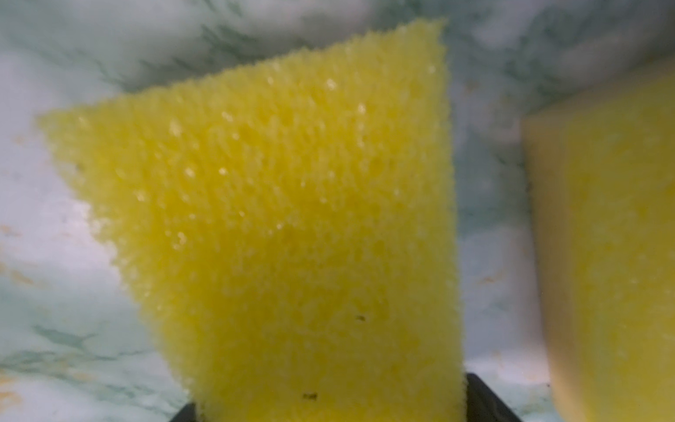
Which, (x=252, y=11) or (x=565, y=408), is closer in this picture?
(x=252, y=11)

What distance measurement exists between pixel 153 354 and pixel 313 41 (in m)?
0.097

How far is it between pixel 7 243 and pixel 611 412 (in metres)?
0.176

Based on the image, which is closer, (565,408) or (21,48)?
(21,48)

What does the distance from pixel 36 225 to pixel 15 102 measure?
2.8 centimetres

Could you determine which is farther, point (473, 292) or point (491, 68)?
point (473, 292)

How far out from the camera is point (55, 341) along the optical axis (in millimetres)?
88

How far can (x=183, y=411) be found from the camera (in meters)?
0.072

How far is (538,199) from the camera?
8.0cm

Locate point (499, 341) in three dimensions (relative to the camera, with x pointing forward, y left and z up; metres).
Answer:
(0.101, -0.057, -0.043)

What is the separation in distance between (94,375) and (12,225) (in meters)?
0.049

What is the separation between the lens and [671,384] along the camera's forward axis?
86 mm

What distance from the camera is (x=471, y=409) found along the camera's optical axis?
82 millimetres

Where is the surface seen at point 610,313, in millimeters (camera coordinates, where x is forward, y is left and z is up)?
(74, -70, -25)

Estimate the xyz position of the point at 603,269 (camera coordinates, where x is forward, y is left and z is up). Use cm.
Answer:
(6.9, -6.4, -1.3)

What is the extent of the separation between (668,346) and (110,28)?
0.158 m

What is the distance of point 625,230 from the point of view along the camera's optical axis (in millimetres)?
66

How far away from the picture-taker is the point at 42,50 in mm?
63

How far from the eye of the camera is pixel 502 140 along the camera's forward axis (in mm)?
77

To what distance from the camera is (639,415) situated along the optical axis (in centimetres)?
8.9

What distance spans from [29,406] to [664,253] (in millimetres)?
187
